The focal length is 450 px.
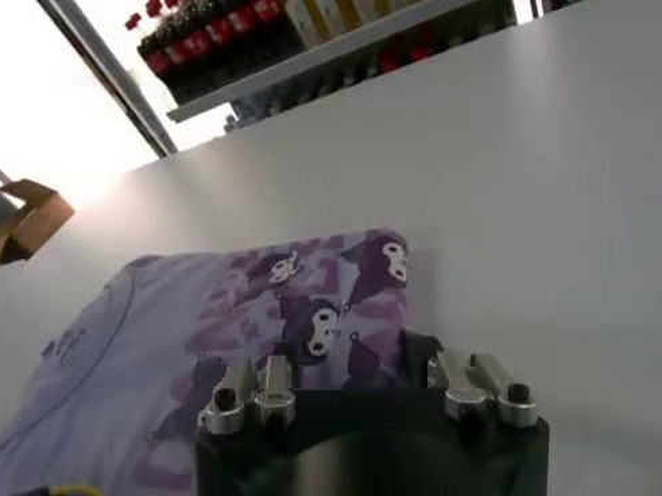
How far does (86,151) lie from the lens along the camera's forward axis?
8.061 ft

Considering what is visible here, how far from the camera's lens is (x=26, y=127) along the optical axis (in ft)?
7.925

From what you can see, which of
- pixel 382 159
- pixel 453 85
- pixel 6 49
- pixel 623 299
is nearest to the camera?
pixel 623 299

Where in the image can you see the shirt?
(275,303)

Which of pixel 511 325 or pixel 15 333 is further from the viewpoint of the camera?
pixel 15 333

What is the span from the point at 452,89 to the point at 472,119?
7.5cm

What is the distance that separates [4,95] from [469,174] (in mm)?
2706

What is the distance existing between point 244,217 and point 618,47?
0.366 m

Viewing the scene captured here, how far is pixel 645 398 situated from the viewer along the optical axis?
17.7 centimetres

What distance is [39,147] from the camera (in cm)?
250.4

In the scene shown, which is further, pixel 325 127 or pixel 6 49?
pixel 6 49

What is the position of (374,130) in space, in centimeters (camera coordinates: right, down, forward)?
(4.5, -12.1, 45.8)

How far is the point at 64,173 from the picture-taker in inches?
103.12

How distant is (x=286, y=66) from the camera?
0.971 m

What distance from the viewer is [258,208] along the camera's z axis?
1.469 feet

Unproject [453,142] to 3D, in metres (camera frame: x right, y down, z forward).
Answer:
(0.105, -0.090, 0.377)

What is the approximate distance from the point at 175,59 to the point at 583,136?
3.288 ft

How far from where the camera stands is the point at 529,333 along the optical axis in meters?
0.221
